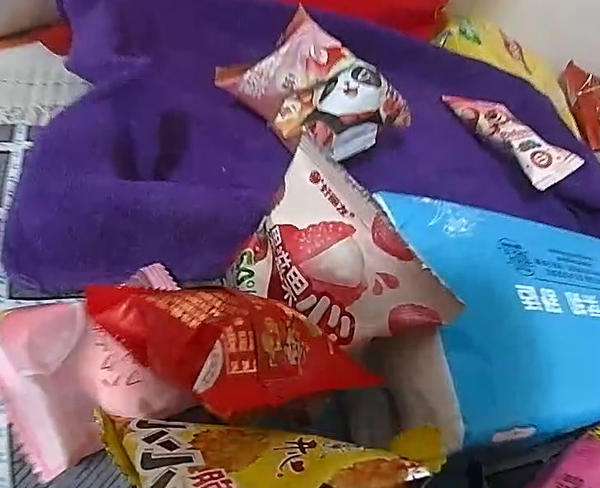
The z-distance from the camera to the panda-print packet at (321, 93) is 23.3 cm.
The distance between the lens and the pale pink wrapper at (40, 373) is 11.7 cm.
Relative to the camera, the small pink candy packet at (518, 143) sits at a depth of 30.7 cm.
